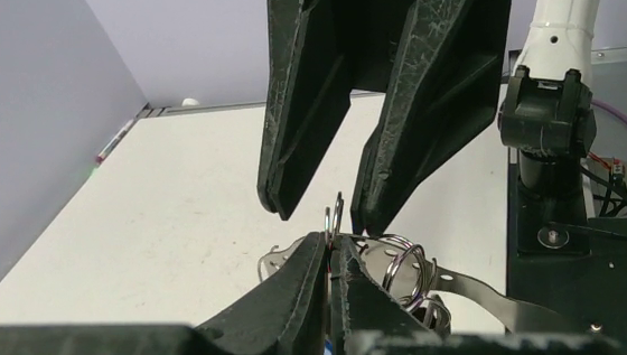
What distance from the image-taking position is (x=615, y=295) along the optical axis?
42.0 centimetres

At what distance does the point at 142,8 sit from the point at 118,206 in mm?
374

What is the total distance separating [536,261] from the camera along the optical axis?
47.3cm

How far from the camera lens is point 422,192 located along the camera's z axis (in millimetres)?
602

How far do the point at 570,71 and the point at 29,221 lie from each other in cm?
81.6

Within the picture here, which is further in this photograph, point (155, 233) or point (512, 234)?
point (155, 233)

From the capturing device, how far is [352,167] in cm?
67.8

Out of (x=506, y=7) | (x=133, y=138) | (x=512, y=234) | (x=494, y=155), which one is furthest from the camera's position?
(x=133, y=138)

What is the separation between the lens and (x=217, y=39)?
906mm

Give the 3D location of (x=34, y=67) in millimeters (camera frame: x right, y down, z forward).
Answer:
(-458, -180, 831)

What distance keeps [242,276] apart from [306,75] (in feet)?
1.539

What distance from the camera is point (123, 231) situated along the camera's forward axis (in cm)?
73.2

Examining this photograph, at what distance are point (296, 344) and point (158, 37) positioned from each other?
37.68 inches

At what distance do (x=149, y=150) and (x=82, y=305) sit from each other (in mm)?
329

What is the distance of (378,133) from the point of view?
0.461 ft

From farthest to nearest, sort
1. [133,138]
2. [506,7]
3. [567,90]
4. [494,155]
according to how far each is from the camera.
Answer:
[133,138] > [494,155] > [567,90] > [506,7]

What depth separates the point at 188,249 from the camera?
65.5 centimetres

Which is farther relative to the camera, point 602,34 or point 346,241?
point 602,34

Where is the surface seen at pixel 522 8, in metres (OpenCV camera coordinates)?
(0.321, -0.260, 0.725)

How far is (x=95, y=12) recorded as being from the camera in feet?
3.103

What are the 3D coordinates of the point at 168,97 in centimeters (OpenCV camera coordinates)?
(-30.1, -16.6, 104.2)

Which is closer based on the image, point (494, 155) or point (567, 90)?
point (567, 90)

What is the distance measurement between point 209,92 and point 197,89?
0.027 m
